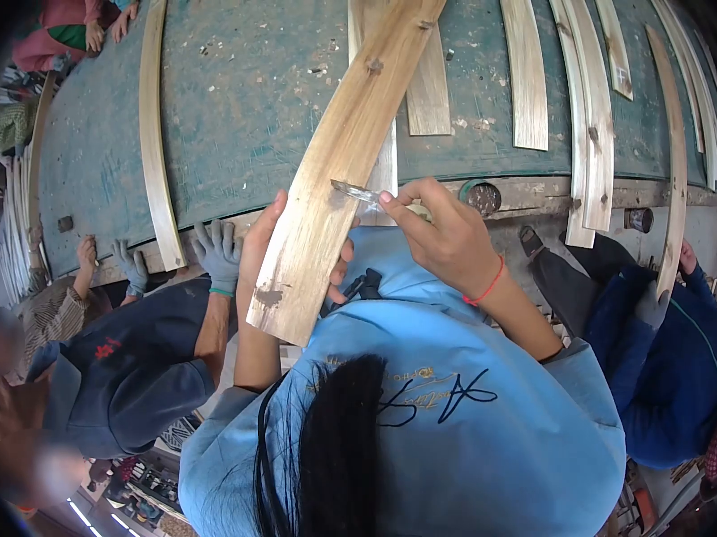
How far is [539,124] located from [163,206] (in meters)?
0.756

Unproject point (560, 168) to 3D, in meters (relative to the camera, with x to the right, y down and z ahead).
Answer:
(0.360, -0.180, 0.374)

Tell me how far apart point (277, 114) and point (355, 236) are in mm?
276

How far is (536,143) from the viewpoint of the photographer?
1.234ft

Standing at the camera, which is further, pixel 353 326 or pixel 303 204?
pixel 353 326

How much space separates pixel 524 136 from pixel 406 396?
448 millimetres

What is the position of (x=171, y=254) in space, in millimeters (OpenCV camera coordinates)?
(-413, -30, 510)

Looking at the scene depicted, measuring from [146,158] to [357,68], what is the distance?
0.523 metres

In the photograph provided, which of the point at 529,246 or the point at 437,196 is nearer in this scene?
the point at 437,196

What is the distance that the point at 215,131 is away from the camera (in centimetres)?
46.5

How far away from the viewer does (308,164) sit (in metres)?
0.259

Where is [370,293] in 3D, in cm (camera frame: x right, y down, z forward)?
(1.4, 3.0, 33.2)

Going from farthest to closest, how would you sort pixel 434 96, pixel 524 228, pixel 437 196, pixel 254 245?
pixel 524 228
pixel 434 96
pixel 254 245
pixel 437 196

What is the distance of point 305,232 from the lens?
0.264m

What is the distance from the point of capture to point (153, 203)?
1.577 feet

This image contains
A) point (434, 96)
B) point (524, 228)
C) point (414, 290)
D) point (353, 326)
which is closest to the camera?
point (353, 326)

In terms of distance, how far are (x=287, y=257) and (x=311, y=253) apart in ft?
0.078

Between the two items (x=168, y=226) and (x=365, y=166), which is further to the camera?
(x=168, y=226)

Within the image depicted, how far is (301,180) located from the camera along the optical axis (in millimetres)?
260

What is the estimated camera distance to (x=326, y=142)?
0.257m

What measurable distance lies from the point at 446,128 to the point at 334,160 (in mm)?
254

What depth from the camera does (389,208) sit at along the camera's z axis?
9.90 inches

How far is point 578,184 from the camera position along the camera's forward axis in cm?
36.0
